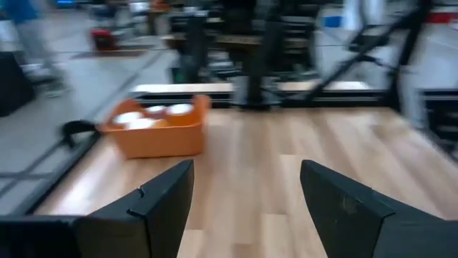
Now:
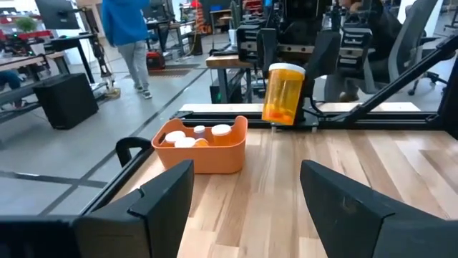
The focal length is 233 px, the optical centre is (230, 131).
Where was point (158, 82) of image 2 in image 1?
[110, 63]
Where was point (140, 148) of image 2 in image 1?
[88, 133]
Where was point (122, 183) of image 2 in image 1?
[66, 172]
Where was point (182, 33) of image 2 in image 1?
[134, 10]
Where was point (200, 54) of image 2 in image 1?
[156, 34]
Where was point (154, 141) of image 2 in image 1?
[104, 124]
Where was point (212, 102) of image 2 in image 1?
[171, 82]
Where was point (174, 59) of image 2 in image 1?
[128, 38]
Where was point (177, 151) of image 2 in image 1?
[132, 133]
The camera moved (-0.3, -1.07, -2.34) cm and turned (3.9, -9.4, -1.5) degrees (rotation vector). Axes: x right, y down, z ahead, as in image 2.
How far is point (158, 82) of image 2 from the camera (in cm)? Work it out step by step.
Match in image 1: (110, 63)
Lens distortion: small
With the camera's turn undone = (110, 63) rotated by (-3.9, 9.4, 1.5) degrees = (158, 81)
Shift in y = 81 - 82 = -1 px, too small to triangulate
Depth by eye ~ 419.8 cm
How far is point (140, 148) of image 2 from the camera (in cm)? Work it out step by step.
Match in image 1: (88, 133)
Lens distortion: small
With the camera's turn undone = (88, 133) rotated by (-3.9, 9.4, 1.5) degrees = (136, 145)
Shift in x = 136 - 140 = -4 px, too small to triangulate
Depth by eye ~ 59.6 cm
